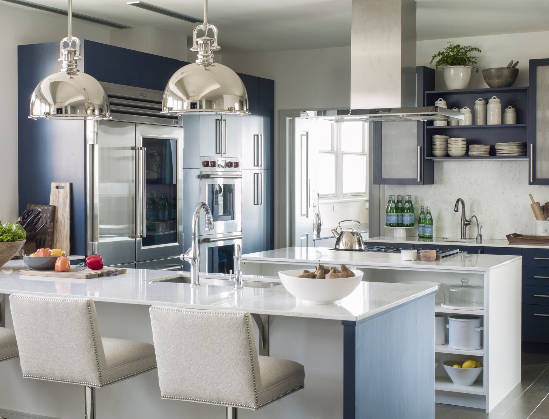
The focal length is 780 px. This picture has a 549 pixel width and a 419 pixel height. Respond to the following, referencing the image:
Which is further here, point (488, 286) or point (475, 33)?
point (475, 33)

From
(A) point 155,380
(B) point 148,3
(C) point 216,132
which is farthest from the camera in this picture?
(C) point 216,132

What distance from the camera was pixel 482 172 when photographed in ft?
23.0

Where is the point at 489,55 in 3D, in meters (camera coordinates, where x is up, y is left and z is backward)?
(1.34, -1.86, -6.89)

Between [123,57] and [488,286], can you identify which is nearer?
[488,286]

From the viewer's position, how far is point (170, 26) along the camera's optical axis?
6.30 m

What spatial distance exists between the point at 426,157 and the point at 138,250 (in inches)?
108

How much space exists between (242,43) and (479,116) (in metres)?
2.19

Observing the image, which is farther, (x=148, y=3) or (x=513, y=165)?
(x=513, y=165)

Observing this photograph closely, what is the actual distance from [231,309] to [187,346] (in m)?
0.22

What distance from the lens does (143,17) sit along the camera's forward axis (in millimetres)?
5911

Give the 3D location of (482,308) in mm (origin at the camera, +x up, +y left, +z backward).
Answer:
(-588, -1227, -4691)

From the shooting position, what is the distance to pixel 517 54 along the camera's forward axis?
6.79 m

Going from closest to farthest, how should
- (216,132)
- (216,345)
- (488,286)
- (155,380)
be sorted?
(216,345) → (155,380) → (488,286) → (216,132)

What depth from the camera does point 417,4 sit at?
5519 mm

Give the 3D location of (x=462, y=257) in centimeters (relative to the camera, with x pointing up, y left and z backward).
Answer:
(-31, -120, -506)

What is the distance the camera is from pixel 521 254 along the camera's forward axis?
6346mm

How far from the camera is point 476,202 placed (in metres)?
7.05

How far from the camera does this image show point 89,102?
12.0 ft

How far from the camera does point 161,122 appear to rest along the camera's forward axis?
585cm

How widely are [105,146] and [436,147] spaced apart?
3.05 m

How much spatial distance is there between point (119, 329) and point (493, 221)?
13.7ft

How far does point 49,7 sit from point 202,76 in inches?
107
